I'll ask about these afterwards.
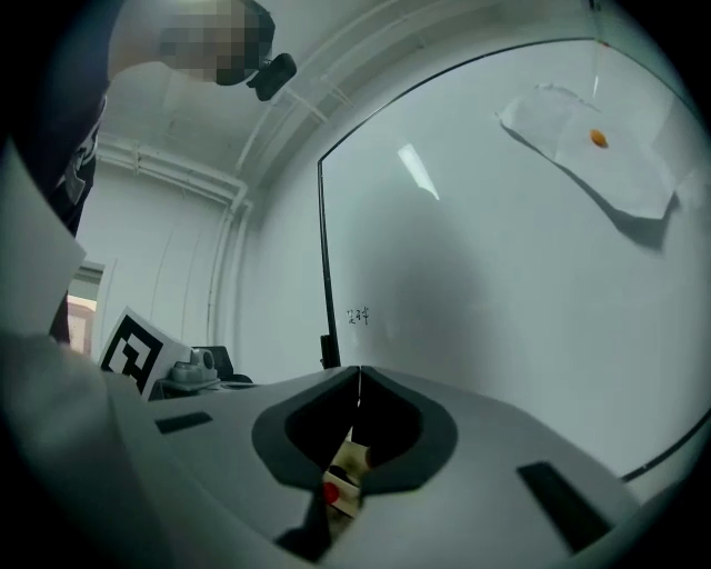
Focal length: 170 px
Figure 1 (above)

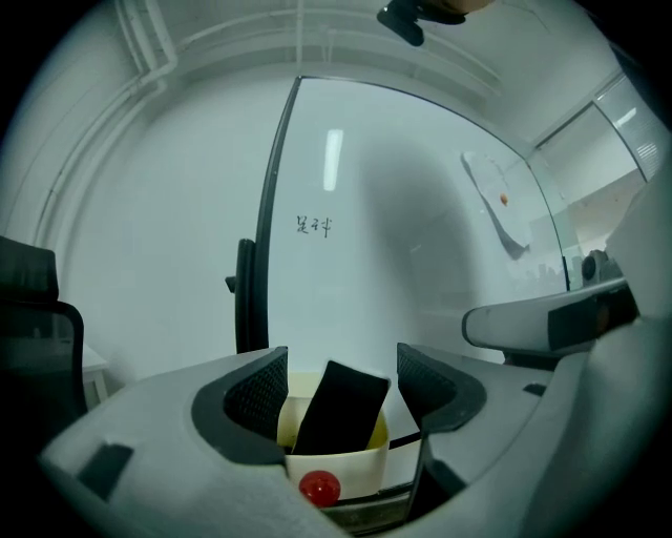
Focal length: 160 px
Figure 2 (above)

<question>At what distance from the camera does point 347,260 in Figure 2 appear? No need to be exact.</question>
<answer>approx. 21 centimetres</answer>
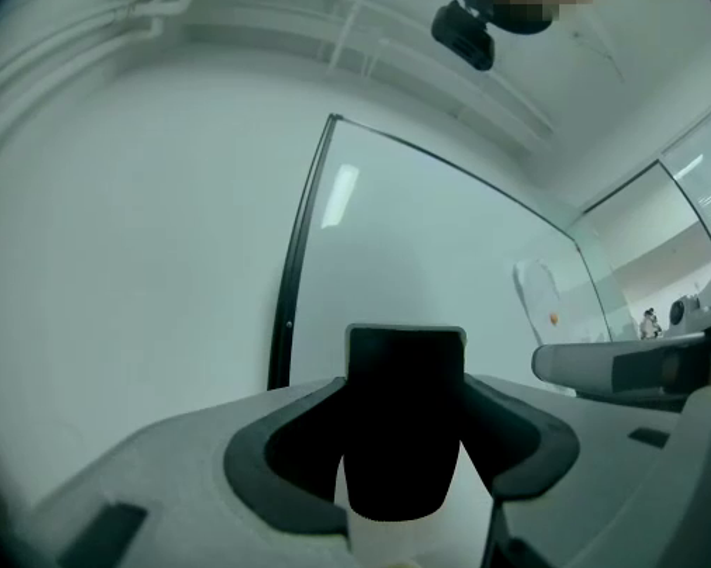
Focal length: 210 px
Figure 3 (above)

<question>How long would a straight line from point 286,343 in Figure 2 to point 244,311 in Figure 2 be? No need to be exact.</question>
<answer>approx. 6 centimetres</answer>
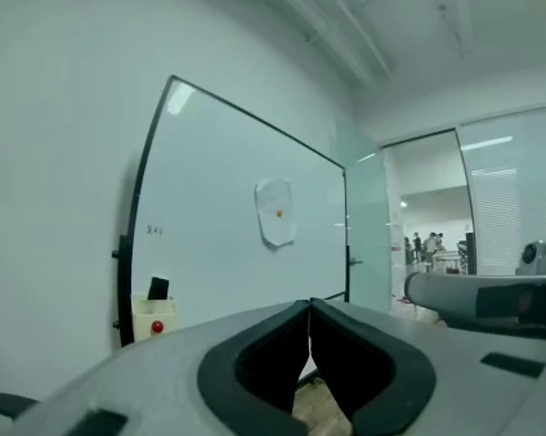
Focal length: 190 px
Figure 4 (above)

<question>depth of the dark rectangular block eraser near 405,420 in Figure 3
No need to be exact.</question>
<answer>approx. 9 centimetres</answer>
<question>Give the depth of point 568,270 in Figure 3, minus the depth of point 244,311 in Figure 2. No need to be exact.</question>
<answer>36 centimetres</answer>
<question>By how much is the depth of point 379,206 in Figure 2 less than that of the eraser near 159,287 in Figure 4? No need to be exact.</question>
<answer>32 centimetres</answer>
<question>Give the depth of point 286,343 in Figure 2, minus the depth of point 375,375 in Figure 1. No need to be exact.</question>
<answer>9 centimetres</answer>
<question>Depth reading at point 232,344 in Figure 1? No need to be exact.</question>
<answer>approx. 136 centimetres</answer>
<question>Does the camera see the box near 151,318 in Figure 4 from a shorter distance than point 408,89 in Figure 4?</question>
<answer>yes</answer>
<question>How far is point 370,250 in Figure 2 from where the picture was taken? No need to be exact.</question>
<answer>approx. 22 centimetres</answer>
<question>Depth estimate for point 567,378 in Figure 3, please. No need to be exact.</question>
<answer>approx. 8 centimetres</answer>
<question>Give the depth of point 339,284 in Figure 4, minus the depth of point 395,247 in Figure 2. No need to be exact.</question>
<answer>97 centimetres</answer>
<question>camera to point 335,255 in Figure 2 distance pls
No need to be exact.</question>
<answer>approx. 21 centimetres</answer>
